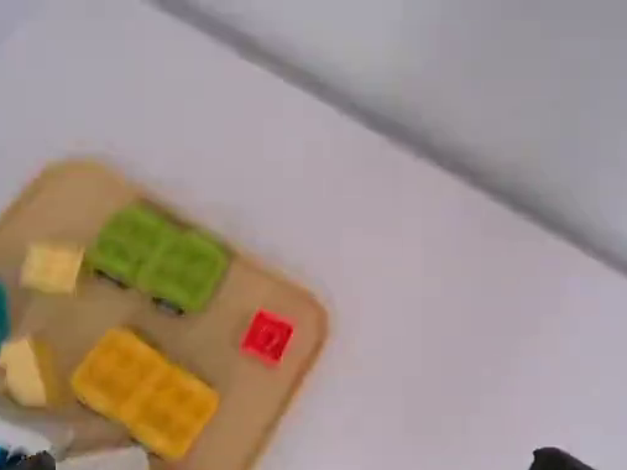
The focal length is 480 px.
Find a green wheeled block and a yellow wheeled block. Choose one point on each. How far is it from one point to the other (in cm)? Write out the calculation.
Green wheeled block: at (160, 257), depth ≈ 37.6 cm
Yellow wheeled block: at (145, 393), depth ≈ 34.2 cm
Gap across the image ≈ 10.0 cm
Depth gap = 37.6 − 34.2 = 3.4 cm
Straight-line distance = √(gap across the image² + depth gap²) = √(10.0² + 3.4²) = 10.6 cm
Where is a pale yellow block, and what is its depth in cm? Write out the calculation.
Pixel: (52, 267)
Opposite edges: (22, 264), (79, 270)
Size in pixels = √((79 − 22)² + (270 − 264)²) = 57 px
Physical size ≈ 4.4 cm
Distance from the camera = focal length × physical size / size in pixels = 480 × 4.4 / 57 = 37.1 cm
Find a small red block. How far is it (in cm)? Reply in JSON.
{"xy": [267, 335], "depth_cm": 37.0}
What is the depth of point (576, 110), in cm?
34.5
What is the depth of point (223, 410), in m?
0.367
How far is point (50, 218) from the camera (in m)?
0.402
